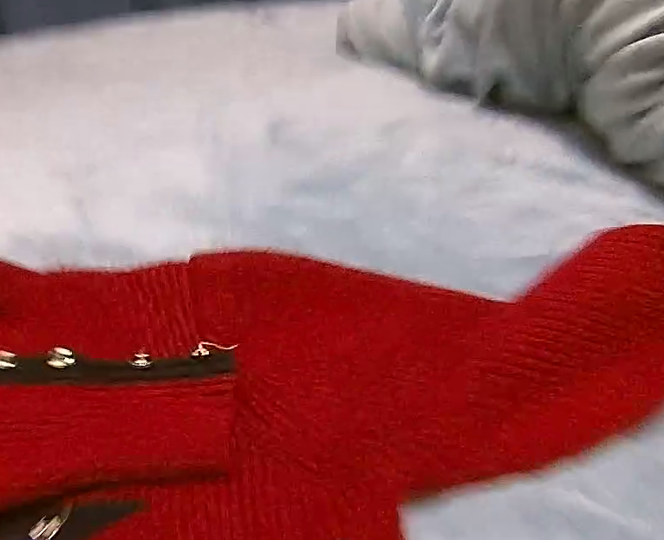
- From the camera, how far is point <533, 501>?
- 0.274 meters
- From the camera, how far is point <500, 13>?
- 0.622 meters
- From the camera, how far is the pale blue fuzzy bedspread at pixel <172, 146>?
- 0.600 meters
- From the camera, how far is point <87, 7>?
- 1.130 meters
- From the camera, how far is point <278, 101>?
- 0.698 meters
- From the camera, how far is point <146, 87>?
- 0.769 meters
